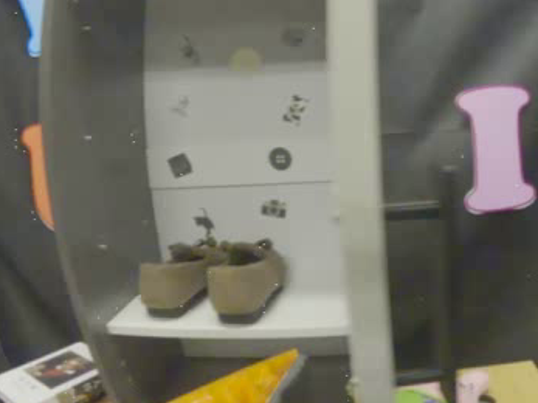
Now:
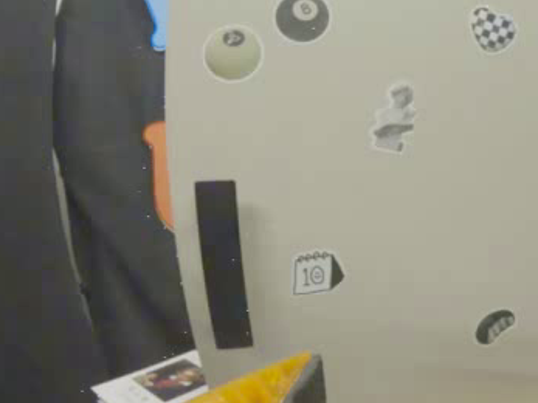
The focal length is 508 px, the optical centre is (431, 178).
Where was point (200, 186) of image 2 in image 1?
moved
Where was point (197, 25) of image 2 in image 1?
moved
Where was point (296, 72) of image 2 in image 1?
moved
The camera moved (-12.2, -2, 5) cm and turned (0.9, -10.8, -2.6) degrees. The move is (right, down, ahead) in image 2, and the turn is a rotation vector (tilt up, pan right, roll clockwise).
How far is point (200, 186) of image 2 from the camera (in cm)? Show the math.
In image 1: it moved, so can't triangulate
Depth ≈ 35.8 cm
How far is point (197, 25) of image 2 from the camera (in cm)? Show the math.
In image 1: it moved, so can't triangulate
Depth ≈ 34.5 cm
